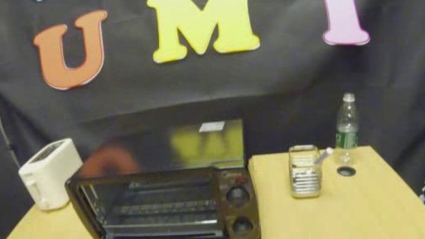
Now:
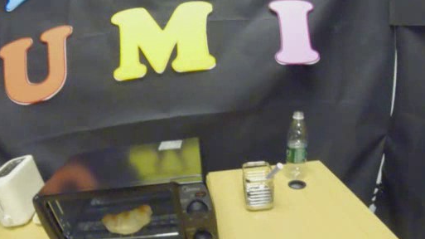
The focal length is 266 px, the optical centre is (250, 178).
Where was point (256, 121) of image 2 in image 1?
[305, 103]
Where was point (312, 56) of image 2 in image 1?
[362, 37]
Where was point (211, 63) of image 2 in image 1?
[255, 43]
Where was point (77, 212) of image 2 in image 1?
[114, 196]
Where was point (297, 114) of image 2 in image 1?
[348, 97]
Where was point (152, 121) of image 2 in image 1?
[196, 103]
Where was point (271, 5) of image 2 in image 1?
out of view
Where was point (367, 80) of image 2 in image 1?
[419, 63]
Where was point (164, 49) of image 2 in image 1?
[204, 29]
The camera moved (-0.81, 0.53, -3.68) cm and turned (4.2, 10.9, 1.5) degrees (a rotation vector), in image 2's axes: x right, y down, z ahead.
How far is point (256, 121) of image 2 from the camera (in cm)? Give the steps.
Match in image 1: (305, 103)
Lens distortion: too large to triangulate
Estimated depth ≈ 91.3 cm
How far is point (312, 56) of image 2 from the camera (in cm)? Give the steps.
Match in image 1: (362, 37)
Lens distortion: too large to triangulate
Estimated depth ≈ 83.9 cm
